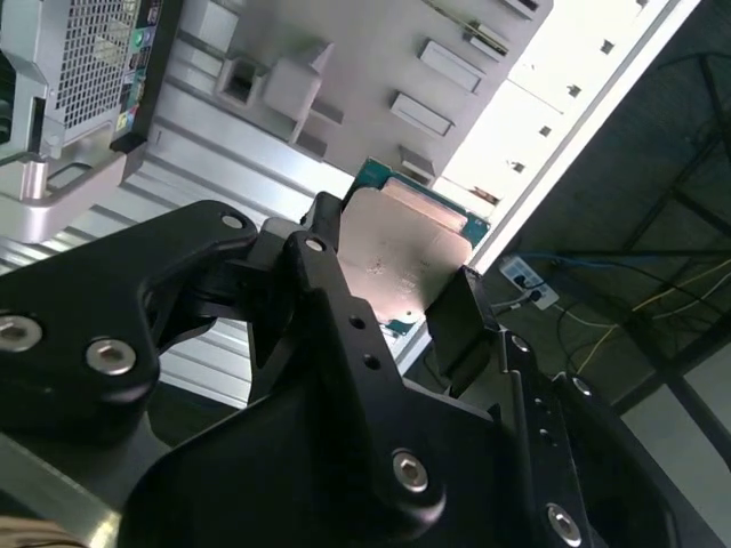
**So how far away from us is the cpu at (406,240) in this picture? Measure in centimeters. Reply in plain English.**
Measured from the camera, the cpu at (406,240) is 14.0 cm away.

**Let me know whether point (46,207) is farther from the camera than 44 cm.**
No.

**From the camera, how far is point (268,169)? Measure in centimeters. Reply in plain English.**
Point (268,169) sits 44.0 cm from the camera.

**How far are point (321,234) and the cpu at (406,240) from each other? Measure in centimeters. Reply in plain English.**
Taking depth into account, point (321,234) and the cpu at (406,240) are 3.2 cm apart.

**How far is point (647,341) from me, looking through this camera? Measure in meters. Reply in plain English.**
In this image, the depth of point (647,341) is roughly 1.426 m.

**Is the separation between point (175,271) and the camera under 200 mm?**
Yes.

